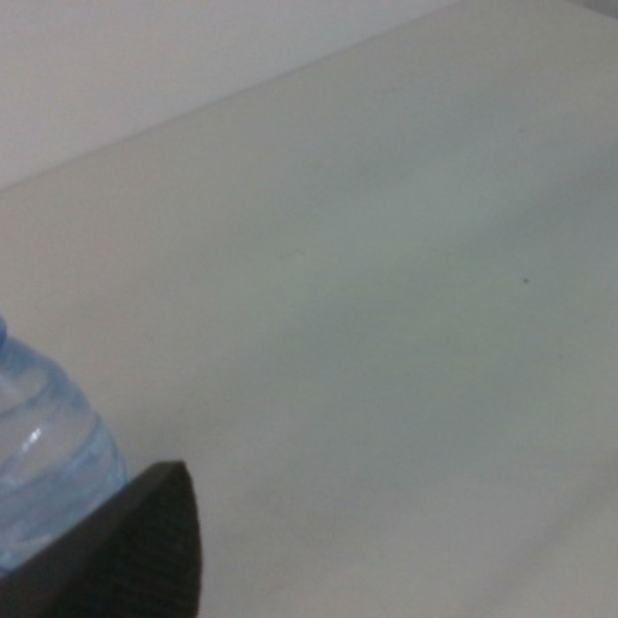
Taken left-right from the claw, the bottle is located 144 mm left.
The axial distance from the jaws to the bottle is 130 mm.
